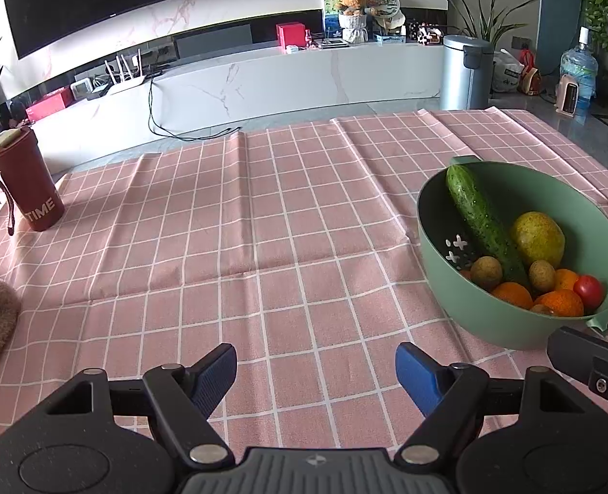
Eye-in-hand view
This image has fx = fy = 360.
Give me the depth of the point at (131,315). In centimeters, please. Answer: Somewhere near 31.9 centimeters.
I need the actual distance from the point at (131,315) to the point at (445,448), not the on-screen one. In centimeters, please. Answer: About 32.8 centimeters.
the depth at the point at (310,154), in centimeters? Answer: 51.5 centimeters from the camera.
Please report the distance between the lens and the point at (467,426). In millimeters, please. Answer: I'd say 67 millimeters.
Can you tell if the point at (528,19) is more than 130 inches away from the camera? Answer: Nope.
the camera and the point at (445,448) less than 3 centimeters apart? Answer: Nope.
